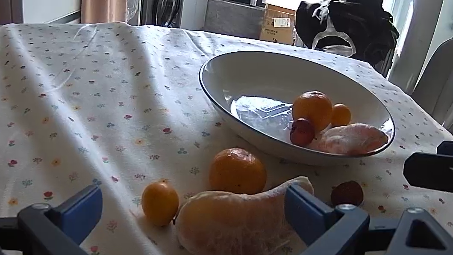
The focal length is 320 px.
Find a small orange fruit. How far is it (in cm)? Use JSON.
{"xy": [237, 171], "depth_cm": 20.5}
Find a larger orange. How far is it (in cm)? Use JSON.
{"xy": [313, 105], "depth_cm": 28.9}
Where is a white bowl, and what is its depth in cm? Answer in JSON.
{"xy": [251, 88], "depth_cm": 35.8}
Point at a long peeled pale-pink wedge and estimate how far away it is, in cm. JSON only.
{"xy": [227, 229], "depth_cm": 15.6}
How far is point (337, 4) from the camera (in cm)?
113.8
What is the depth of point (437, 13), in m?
0.971
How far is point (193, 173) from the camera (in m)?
0.236
